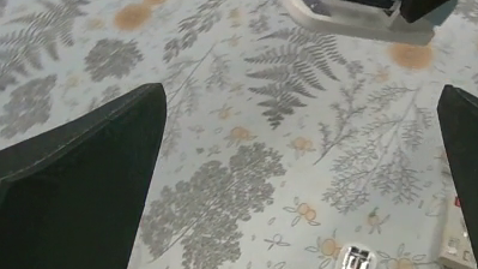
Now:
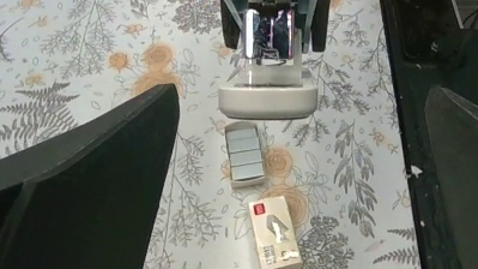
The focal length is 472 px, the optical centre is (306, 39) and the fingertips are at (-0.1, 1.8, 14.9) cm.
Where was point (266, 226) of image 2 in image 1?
[459, 219]
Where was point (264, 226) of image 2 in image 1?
[457, 218]
